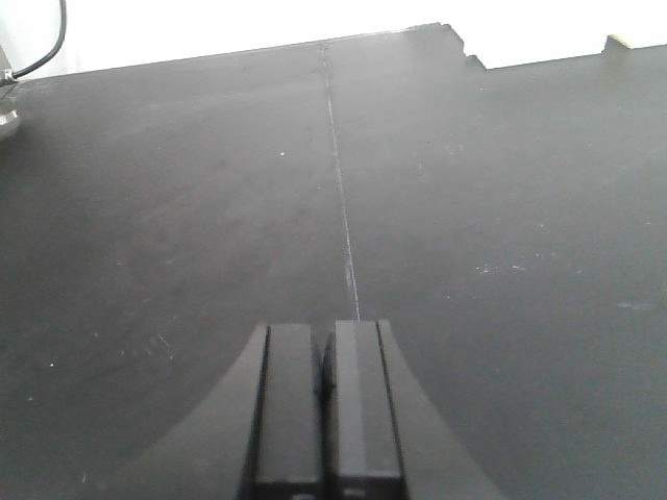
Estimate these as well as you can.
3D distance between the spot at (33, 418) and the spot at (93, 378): 1.3 inches
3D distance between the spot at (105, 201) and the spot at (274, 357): 15.6 inches
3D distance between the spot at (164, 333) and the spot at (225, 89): 16.2 inches
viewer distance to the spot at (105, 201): 17.7 inches
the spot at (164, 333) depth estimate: 12.2 inches
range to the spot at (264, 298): 12.7 inches
